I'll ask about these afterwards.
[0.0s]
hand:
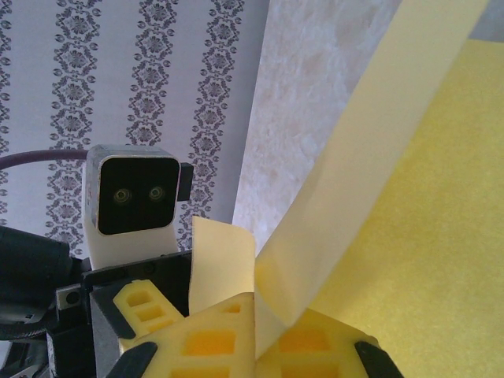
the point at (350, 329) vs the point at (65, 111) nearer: The point at (350, 329).
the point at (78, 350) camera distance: 14.7 cm.
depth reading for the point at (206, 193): 71.9 cm.
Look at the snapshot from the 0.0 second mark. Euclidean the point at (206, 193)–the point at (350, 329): 66.4 cm.
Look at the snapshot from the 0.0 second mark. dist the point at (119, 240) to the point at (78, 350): 5.5 cm.
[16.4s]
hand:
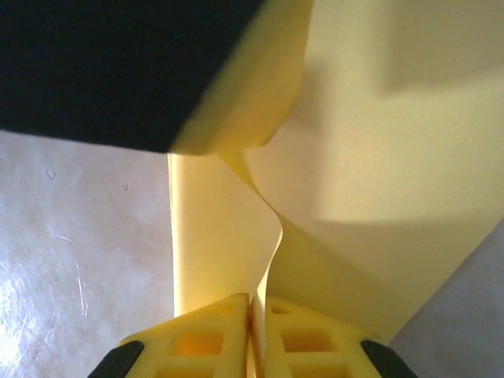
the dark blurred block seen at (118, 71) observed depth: 3.7 cm.
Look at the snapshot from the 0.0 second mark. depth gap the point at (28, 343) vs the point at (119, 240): 5.9 cm.
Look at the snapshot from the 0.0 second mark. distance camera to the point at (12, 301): 18.8 cm.
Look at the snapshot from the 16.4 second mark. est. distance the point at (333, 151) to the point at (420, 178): 2.4 cm.
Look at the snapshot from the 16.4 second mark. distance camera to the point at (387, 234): 8.3 cm.
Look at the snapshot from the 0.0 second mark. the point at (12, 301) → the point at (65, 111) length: 50.7 cm.
